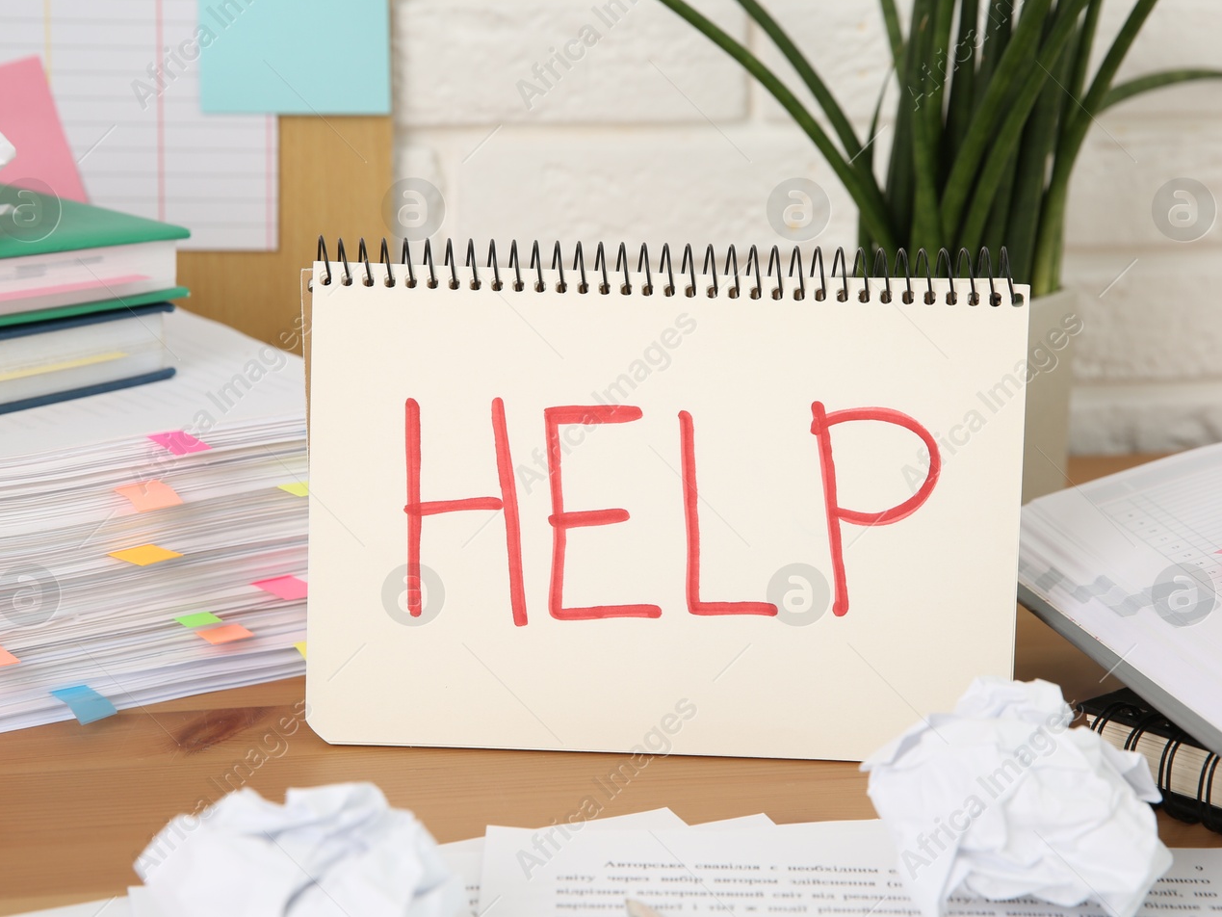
I need the length of the black metal spiral binding at x=684, y=274. -> 19 centimetres
How far off is the pink sticky note at x=26, y=125 from the black metal spiral binding at x=684, y=274? -> 29 centimetres
From this vantage point, how far off is the pink sticky note at x=26, y=125? -> 64 centimetres
Tell me how far into the scene the yellow sticky tab at x=21, y=374 sits, measured from the camera. -> 53 centimetres
Compare the blue sticky note at x=291, y=17 with the black metal spiral binding at x=684, y=274: which one is closer to the camera? -> the black metal spiral binding
